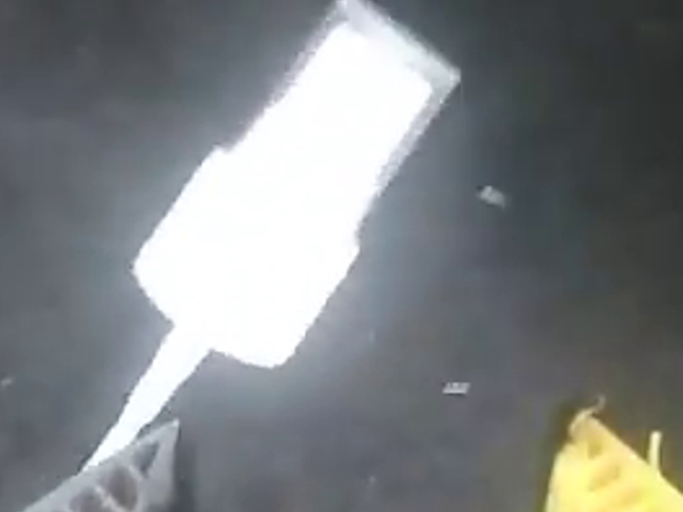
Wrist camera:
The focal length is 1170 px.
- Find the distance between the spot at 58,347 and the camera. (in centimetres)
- 18.1 cm.
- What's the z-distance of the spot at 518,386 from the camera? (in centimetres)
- 17.8 cm.
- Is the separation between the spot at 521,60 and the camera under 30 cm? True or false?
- True.
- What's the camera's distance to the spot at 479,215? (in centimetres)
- 16.9 cm.
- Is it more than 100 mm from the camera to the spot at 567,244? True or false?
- True.
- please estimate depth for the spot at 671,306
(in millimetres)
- 172 mm.
